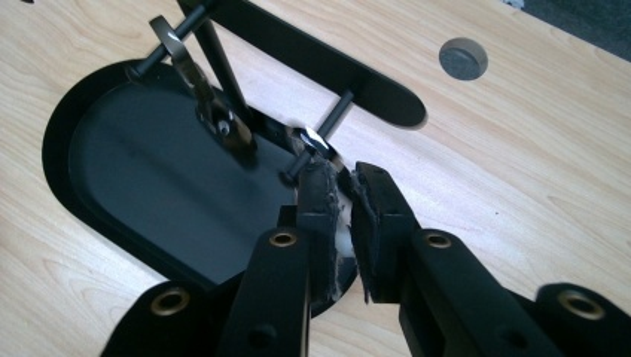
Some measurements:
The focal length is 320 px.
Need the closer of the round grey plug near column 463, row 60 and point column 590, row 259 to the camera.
Pretty sure it's point column 590, row 259.
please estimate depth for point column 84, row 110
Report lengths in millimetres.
That's 305 millimetres.
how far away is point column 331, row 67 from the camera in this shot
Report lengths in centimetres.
I'd estimate 10.5 centimetres.
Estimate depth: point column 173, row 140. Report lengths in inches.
Around 11.9 inches.
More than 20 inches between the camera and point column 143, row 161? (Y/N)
N
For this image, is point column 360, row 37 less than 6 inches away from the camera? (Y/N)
N
